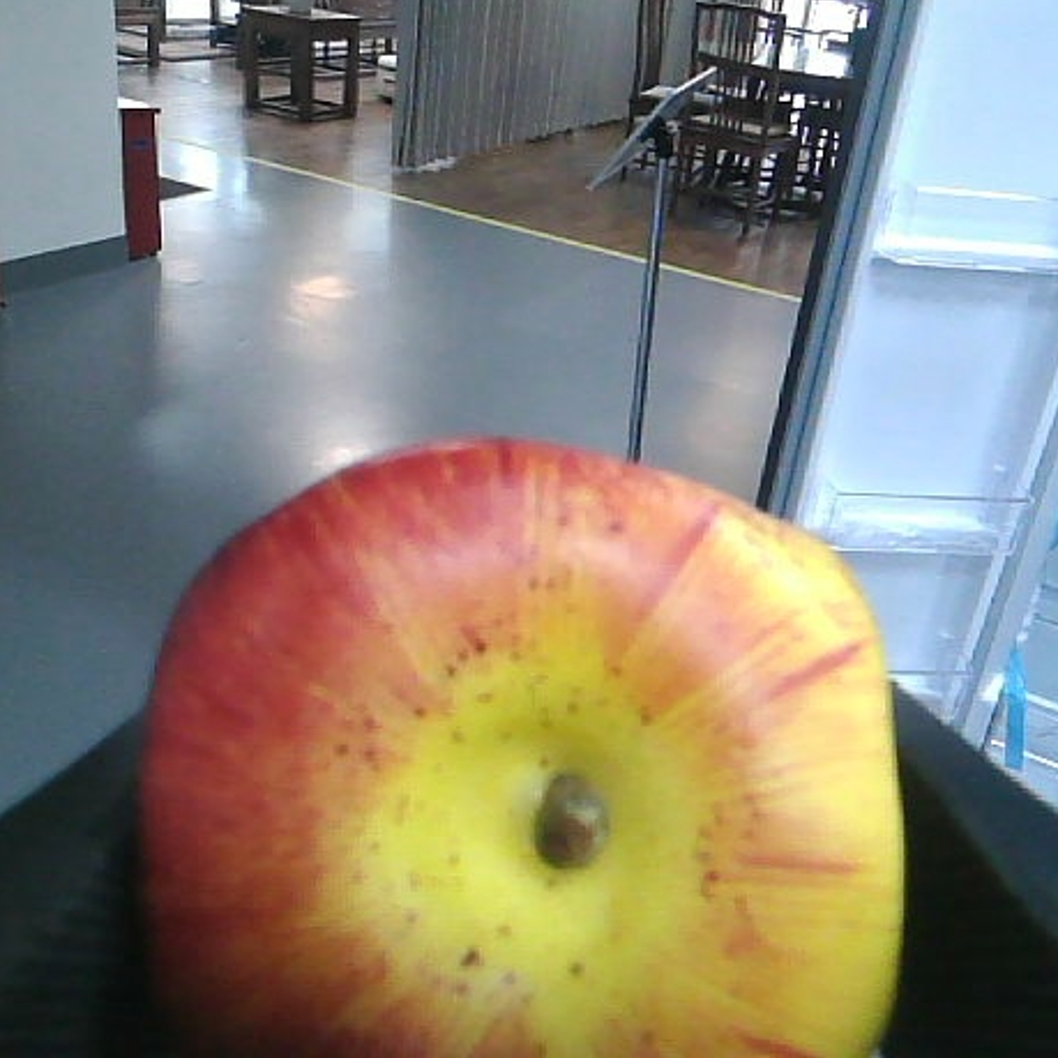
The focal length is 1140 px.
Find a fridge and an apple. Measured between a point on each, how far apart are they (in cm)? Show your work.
Fridge: at (1033, 425), depth: about 148.4 cm
Apple: at (519, 764), depth: about 8.9 cm
Offset in the image plane: about 64.3 cm
Depth offset = 148.4 - 8.9 = 139.5 cm
Total distance = sqrt(offset in the image plane^2 + depth offset^2) = sqrt(64.3^2 + 139.5^2) = 153.6 cm
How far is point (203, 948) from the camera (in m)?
0.086
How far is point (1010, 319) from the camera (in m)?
1.412
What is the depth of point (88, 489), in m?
2.777
